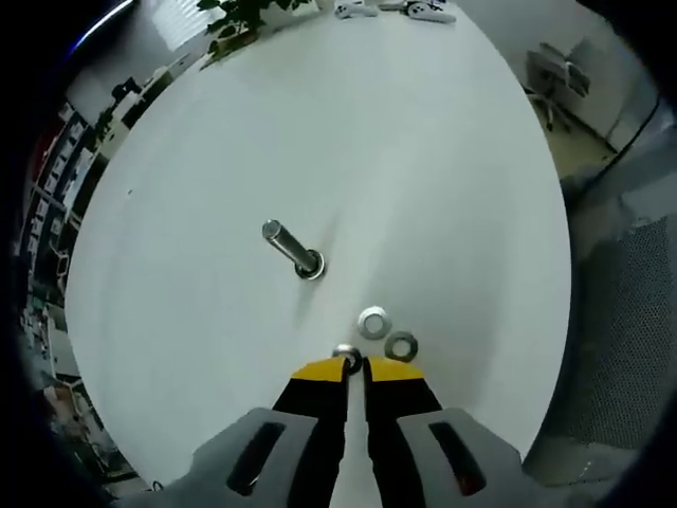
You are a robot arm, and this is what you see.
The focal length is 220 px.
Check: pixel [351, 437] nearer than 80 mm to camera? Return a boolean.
False
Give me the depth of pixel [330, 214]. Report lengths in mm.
About 156 mm.
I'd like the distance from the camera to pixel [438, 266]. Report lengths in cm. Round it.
About 14 cm.
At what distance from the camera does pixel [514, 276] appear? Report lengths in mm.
About 125 mm.
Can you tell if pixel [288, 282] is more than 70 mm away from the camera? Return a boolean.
True
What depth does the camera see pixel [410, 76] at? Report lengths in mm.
About 204 mm.
